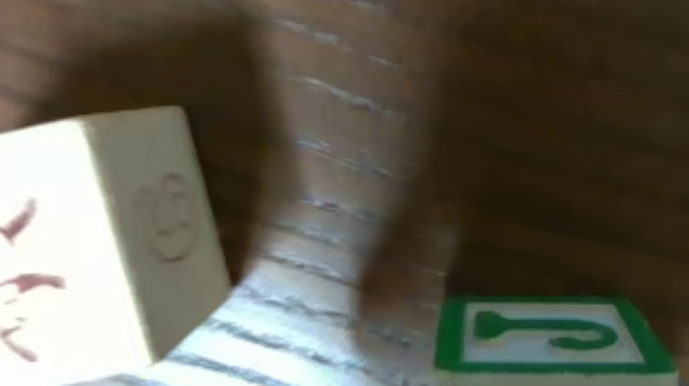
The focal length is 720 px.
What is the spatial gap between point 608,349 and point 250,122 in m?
0.062

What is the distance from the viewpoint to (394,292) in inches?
4.49

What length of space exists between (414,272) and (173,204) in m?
0.037

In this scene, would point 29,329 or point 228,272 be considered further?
point 228,272

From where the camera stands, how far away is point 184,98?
115 mm

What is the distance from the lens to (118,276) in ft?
0.287

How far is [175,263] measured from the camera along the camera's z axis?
0.100 meters

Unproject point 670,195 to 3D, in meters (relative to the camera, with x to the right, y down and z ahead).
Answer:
(0.050, 0.000, 0.104)

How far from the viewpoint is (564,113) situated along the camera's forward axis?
10.5 centimetres

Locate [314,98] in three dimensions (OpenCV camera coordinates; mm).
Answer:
(-4, -14, 111)

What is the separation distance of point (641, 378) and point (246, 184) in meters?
0.065

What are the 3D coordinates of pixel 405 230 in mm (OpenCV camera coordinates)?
(10, 6, 112)

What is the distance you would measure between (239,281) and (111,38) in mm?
42

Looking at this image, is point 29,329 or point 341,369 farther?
point 341,369

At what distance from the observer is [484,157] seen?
0.356ft

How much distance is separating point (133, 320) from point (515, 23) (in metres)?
0.066

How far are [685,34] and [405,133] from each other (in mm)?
45

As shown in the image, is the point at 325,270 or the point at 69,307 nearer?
the point at 69,307

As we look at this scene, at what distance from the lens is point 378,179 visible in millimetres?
112

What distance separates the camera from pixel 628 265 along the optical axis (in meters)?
0.107

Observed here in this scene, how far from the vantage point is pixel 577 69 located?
10.4 cm
